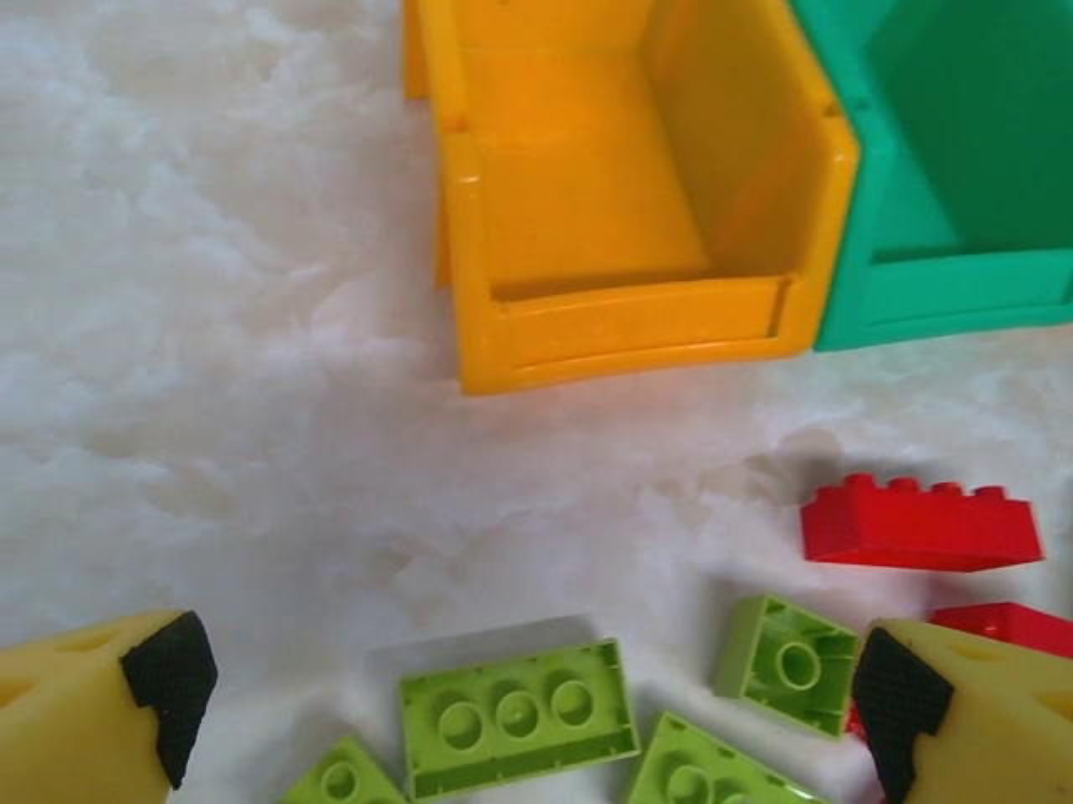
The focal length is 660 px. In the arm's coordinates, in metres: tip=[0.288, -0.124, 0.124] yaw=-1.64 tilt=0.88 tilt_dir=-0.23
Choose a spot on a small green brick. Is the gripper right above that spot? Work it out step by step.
Small green brick: pixel (788, 657)
Going straight down, the gripper lands at: (461, 668)
Error right in the image ≈ 0.096 m
Error up in the image ≈ 0.004 m
Image right, in the arm's axes = (cos(yaw), sin(yaw)) = (cos(-1.64), sin(-1.64)) = (-0.069, -0.998)
Image up, in the arm's axes = (-sin(yaw), cos(yaw)) = (0.998, -0.069)
Move = error right × image right + error up × image up = 0.096 × (-0.069, -0.998) + 0.004 × (0.998, -0.069) = (-0.003, -0.096) m
New position = tip + move = (0.288, -0.124) + (-0.003, -0.096) = (0.285, -0.220) m
Length of the move = √((-0.003)² + (-0.096)²) = 0.096 m
Lined up (within 0.02 m)? 0.096 ≥ 0.02, so no
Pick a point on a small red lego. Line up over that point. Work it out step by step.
Small red lego: pixel (907, 526)
Going straight down, the gripper lands at: (461, 668)
Error right in the image ≈ 0.133 m
Error up in the image ≈ 0.041 m
Image right, in the arm's axes = (cos(yaw), sin(yaw)) = (cos(-1.64), sin(-1.64)) = (-0.069, -0.998)
Image up, in the arm's axes = (-sin(yaw), cos(yaw)) = (0.998, -0.069)
Move = error right × image right + error up × image up = 0.133 × (-0.069, -0.998) + 0.041 × (0.998, -0.069) = (0.032, -0.136) m
New position = tip + move = (0.288, -0.124) + (0.032, -0.136) = (0.320, -0.260) m
Length of the move = √(0.032² + (-0.136)²) = 0.140 m
Lined up before the move (within 0.02 m)? 0.140 ≥ 0.02, so no
